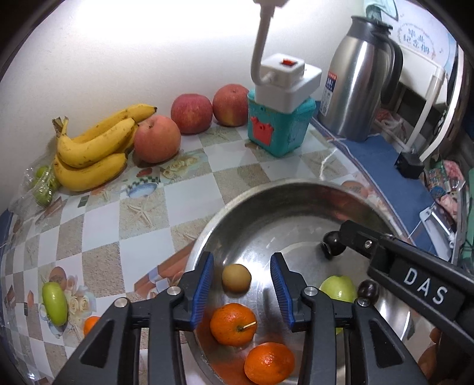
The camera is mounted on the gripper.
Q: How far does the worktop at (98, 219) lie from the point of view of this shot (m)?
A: 0.190 metres
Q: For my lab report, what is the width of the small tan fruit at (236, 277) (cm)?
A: 2.6 centimetres
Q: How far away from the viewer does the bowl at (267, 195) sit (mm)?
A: 182 millimetres
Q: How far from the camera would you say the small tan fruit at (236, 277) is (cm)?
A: 14.5 centimetres
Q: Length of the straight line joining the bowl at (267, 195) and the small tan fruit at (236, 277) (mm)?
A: 85 millimetres
